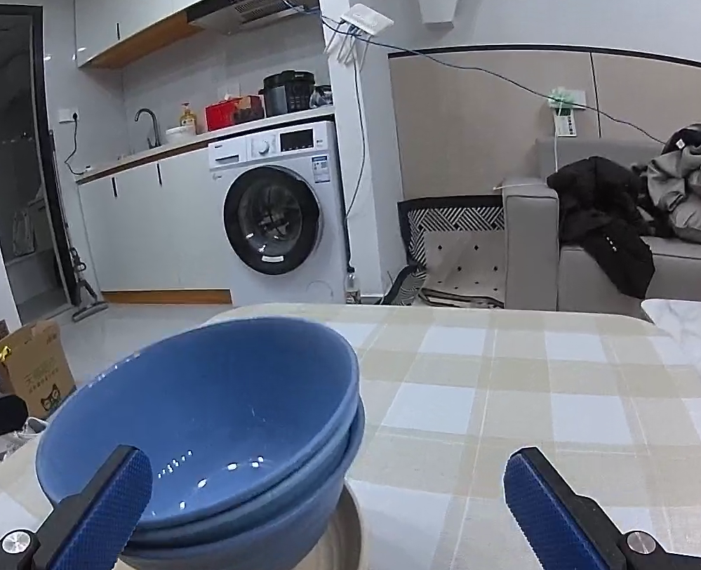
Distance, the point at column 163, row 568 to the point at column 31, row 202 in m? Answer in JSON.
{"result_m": 3.99}
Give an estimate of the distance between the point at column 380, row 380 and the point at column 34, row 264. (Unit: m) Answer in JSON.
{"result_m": 3.95}
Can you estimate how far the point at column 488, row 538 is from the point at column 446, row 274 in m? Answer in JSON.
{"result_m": 2.29}
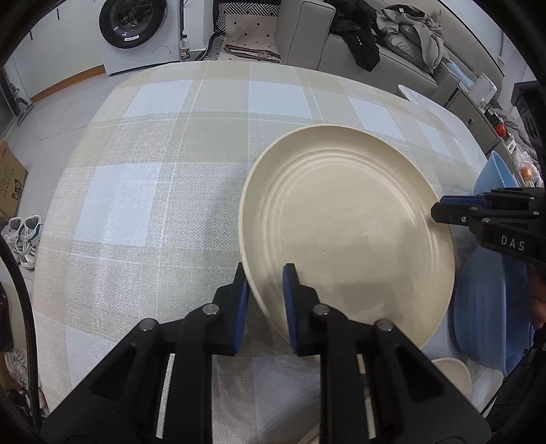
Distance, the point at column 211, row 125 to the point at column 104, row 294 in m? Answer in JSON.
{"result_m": 0.21}
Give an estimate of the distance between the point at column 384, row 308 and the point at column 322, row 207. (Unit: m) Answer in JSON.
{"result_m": 0.11}
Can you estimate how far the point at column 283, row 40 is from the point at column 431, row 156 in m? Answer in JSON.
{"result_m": 1.77}
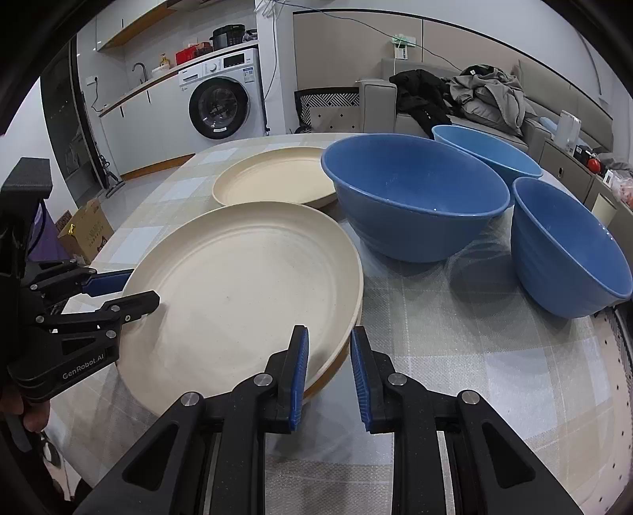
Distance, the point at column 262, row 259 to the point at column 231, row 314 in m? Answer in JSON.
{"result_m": 0.05}
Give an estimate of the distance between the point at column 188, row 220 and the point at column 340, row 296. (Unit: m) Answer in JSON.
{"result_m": 0.28}
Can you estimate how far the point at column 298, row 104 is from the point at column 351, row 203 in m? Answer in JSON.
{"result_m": 2.24}
